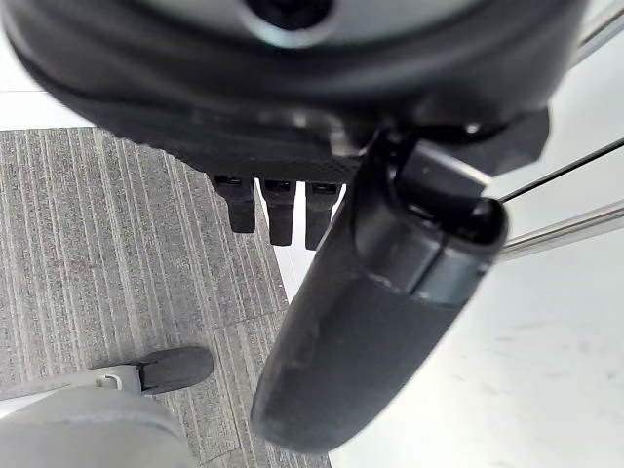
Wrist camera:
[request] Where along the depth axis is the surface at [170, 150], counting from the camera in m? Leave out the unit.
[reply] 0.069
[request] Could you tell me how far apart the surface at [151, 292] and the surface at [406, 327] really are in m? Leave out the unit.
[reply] 0.608
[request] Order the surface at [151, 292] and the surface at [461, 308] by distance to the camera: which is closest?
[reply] surface at [461, 308]
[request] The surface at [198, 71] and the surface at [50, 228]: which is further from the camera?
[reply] surface at [50, 228]
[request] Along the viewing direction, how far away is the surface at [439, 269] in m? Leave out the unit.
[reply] 0.054
